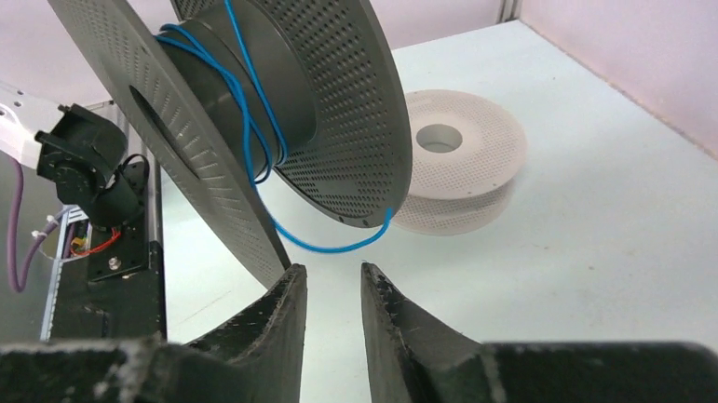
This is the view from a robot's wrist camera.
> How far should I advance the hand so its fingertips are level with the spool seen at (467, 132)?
31.1 centimetres.
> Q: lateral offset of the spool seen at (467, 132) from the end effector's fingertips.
16.0 centimetres to the right.
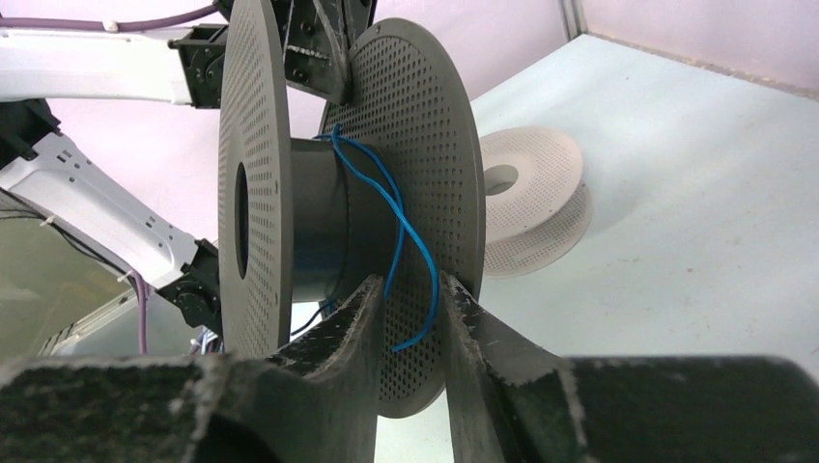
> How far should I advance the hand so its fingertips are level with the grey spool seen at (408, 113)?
7.3 centimetres.
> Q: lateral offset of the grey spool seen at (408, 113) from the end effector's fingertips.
0.2 centimetres to the left.
